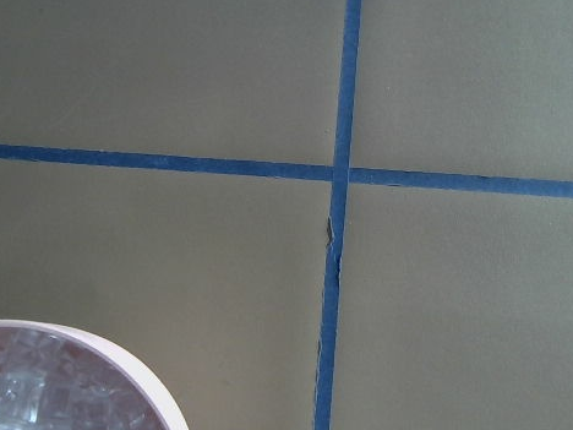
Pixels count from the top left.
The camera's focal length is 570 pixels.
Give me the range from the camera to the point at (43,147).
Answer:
39 centimeters
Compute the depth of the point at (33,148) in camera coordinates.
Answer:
39 centimeters
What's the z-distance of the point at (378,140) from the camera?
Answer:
37 centimeters
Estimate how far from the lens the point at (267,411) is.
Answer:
37 centimeters
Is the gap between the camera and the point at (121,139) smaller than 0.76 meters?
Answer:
yes
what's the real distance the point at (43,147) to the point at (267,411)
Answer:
23 centimeters
